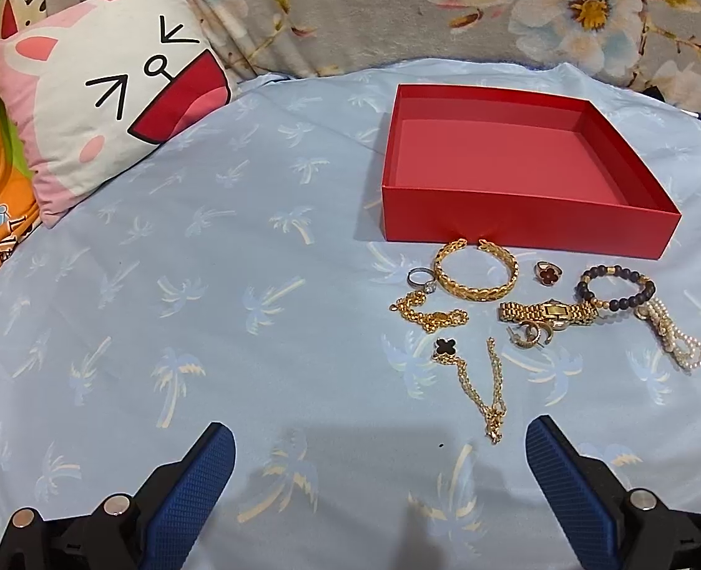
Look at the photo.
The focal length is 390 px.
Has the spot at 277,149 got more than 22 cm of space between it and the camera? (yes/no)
yes
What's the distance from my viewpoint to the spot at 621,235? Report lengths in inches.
roughly 9.5 in
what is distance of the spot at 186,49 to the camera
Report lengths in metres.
roughly 0.462 m
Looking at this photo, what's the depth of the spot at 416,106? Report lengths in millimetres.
roughly 428 mm
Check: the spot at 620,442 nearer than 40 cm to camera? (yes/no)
yes
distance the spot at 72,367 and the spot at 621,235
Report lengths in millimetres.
roughly 440 mm
